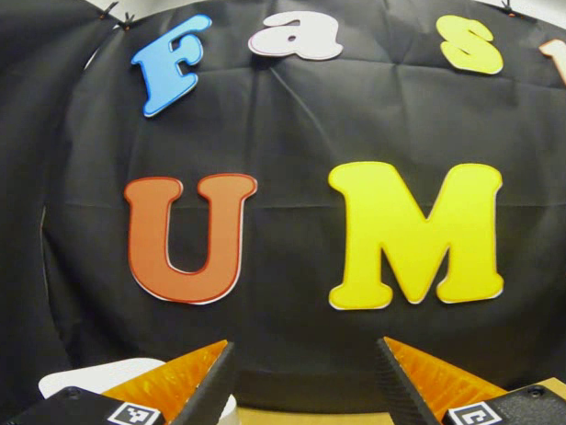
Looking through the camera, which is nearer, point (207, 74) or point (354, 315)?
point (354, 315)

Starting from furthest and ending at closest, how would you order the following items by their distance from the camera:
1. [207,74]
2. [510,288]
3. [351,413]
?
[207,74] → [351,413] → [510,288]

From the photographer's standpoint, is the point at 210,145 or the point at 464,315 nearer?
the point at 464,315

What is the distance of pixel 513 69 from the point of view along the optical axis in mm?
485

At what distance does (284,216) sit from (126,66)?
2.286ft

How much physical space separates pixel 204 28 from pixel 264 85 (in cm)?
32.7

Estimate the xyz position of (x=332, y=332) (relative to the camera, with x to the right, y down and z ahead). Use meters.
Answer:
(0.085, 0.246, 0.485)

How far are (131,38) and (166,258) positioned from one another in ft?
2.61

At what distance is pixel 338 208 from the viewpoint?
51.4cm

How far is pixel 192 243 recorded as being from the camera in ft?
1.84

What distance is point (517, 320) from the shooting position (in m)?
0.40

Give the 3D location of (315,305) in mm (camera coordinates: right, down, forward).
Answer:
(56, 189, 497)

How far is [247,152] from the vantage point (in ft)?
1.88

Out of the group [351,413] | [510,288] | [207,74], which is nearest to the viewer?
[510,288]

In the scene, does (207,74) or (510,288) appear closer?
(510,288)

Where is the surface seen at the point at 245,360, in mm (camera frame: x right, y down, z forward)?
(-80, 328, 510)

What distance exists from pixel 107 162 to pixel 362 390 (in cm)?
81.6

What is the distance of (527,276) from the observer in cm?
40.4

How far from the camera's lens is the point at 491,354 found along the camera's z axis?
1.361 ft

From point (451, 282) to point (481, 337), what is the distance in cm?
15.5

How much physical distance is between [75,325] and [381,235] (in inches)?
31.31

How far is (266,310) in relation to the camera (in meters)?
0.52

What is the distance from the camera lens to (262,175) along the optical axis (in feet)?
1.83
